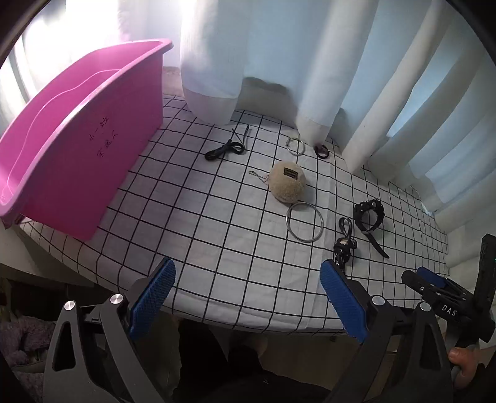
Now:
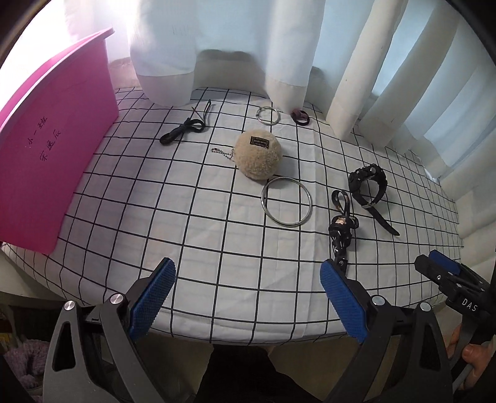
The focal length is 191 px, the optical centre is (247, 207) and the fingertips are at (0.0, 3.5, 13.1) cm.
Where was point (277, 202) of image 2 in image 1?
[297, 222]
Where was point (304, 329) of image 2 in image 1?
[308, 323]
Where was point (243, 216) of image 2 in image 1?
[271, 230]
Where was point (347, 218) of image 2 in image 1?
[349, 240]
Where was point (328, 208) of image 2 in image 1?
[335, 230]
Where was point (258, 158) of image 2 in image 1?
[288, 187]
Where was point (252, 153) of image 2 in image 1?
[285, 182]
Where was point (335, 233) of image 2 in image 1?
[338, 251]
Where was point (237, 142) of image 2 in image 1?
[273, 170]
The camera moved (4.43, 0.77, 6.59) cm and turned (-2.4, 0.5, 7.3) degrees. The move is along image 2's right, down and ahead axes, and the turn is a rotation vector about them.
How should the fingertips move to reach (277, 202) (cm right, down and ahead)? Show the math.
Match in image 1: (297, 222)
Lens distortion: too large to triangulate
Depth by eye ≈ 25.2 cm
Right of the camera = (x − centre x) × depth / focal length = (277 − 247) × 25.2 / 191 = 4.0 cm
Down from the camera = (y − centre y) × depth / focal length = (202 − 207) × 25.2 / 191 = -0.7 cm
From the fingertips = (right, down, depth) − fingertips = (4.0, -0.7, 25.2) − (0.0, 3.5, 13.1) = (4.0, -4.2, 12.1) cm
Between the fingers? no
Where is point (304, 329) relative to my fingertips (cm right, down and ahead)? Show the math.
Match in image 1: (308, 323)
Lens distortion: noticeable, but triangulation still works here
Without the rotation = (308, 323) rotated by (2.4, -0.5, -7.3) degrees = (318, 304)
Parallax in y = 304 − 329 = -25 px
Pixels from centre = 304 − 207 = 97 px
Depth = (focal length × move down − pixels from centre × move ahead) / parallax = (191 × 0.77 − 97 × 6.59) / (-25) = (147.07 − 639.23) / (-25) = -492.16 / (-25) = 19.7 cm
Right of the camera ≈ 7.2 cm
Down from the camera ≈ 15.4 cm
From the fingertips = (right, down, depth) − fingertips = (7.2, 15.4, 19.7) − (0.0, 3.5, 13.1) = (7.2, 11.9, 6.6) cm
Between the fingers? no
